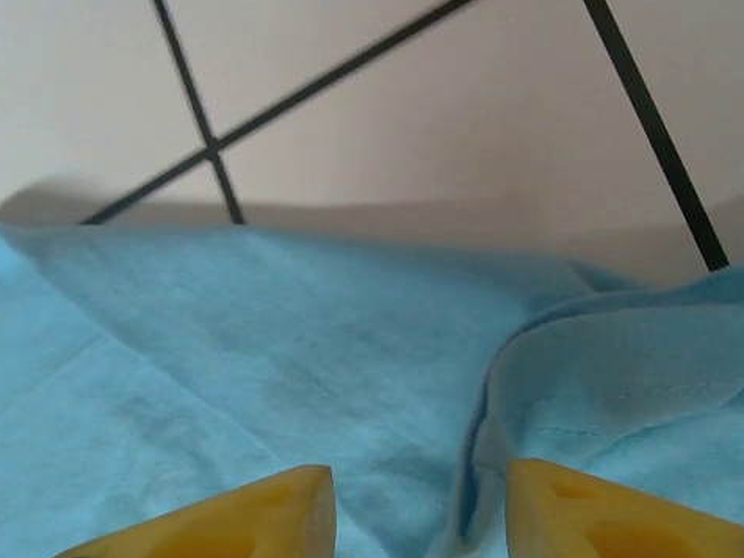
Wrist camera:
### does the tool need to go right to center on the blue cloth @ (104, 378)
No.

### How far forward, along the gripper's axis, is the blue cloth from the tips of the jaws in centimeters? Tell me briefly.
That'd be 7.9 cm.

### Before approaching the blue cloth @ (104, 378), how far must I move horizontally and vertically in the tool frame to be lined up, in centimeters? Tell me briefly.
Go 9.1 cm to the left and 3.8 cm down.

